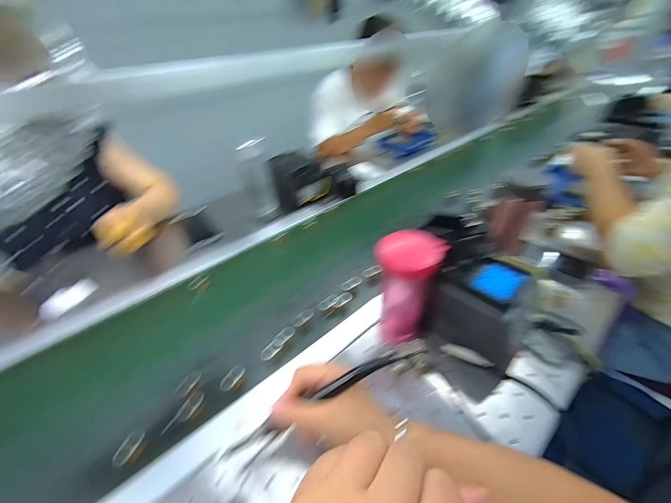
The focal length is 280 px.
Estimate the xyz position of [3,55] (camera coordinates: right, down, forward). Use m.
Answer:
(-0.273, -0.161, 0.233)

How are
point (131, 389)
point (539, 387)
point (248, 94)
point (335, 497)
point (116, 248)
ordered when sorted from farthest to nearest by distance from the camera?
point (248, 94), point (116, 248), point (131, 389), point (539, 387), point (335, 497)

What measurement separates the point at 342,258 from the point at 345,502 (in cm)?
48.3

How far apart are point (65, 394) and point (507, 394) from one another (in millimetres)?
617

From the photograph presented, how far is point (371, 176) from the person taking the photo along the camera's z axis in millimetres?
890

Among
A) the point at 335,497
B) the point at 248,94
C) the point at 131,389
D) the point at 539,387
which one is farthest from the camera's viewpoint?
the point at 248,94

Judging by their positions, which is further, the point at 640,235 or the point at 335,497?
the point at 640,235

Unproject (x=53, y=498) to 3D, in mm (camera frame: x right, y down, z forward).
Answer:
(-360, 314, 362)

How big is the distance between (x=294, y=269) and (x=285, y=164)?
27.3cm

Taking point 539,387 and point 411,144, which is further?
point 411,144

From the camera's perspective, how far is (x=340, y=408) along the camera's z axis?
26.9 centimetres

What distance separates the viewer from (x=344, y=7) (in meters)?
2.048

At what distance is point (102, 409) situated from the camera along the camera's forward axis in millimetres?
422

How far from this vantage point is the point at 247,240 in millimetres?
659

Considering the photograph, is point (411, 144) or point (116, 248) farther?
point (411, 144)

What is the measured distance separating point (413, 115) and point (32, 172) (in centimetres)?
111.0

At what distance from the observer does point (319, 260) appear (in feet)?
1.997

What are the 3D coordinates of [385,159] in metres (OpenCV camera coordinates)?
(0.193, -0.357, 1.094)

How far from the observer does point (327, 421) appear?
0.871 feet

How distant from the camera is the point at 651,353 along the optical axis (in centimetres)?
61.2

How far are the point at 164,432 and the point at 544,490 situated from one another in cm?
40.9

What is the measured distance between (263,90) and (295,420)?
115.9 centimetres

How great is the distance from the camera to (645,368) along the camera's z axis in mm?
631
